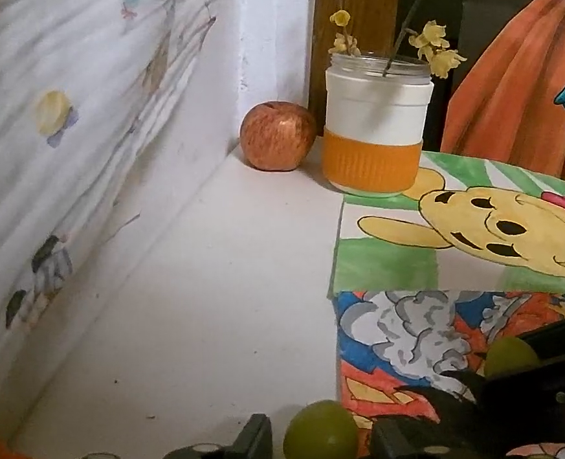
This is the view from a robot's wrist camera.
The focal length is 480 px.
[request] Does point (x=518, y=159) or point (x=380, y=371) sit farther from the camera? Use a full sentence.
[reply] Between point (x=518, y=159) and point (x=380, y=371), the one lying at greater depth is point (x=518, y=159).
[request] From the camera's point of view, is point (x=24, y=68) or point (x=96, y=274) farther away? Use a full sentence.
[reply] Measured from the camera, the farther of point (x=96, y=274) and point (x=24, y=68) is point (x=96, y=274).
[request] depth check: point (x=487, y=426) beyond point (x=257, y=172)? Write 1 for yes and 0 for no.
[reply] 0
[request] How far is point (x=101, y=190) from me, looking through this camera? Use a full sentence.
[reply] The camera is separated from point (x=101, y=190) by 17.8 centimetres.
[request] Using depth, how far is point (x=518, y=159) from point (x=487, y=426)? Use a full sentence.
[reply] The straight-line distance between point (x=518, y=159) and point (x=487, y=426) is 60.7 centimetres.
